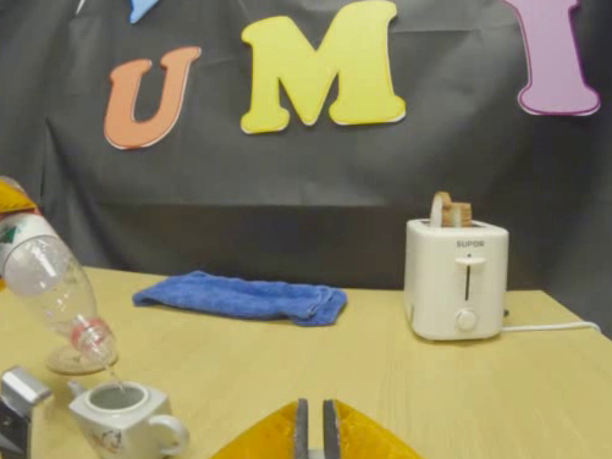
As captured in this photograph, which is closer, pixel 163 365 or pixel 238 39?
pixel 163 365

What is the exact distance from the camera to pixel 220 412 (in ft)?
1.042

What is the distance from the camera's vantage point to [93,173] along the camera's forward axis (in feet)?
3.098

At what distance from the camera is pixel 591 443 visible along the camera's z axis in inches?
7.94

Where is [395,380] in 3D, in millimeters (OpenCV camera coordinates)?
(94, 183, 379)

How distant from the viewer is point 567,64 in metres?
0.506

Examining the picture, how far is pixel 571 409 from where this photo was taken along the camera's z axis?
0.262 meters

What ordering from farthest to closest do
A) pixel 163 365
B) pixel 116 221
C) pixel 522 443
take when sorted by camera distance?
pixel 116 221 → pixel 163 365 → pixel 522 443

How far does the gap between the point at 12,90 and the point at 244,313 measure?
1124mm

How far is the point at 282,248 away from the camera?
2.567 ft

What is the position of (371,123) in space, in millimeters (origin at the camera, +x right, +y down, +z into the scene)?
(121, -223, 693)

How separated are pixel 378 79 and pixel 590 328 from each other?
61.2cm

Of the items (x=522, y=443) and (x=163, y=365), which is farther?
(x=163, y=365)

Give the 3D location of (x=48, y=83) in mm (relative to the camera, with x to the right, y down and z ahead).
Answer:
(-866, -552, 1005)

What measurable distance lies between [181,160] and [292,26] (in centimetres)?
42.4

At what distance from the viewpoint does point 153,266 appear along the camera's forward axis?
2.956 feet

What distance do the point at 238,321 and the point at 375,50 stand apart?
2.006 ft

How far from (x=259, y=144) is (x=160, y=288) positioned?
14.93 inches

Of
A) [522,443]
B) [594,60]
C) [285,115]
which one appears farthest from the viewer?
[285,115]

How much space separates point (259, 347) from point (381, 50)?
630 millimetres

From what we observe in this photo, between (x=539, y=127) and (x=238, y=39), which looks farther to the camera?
(x=238, y=39)

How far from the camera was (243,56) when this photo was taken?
31.22 inches

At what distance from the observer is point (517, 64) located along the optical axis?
54.8 cm
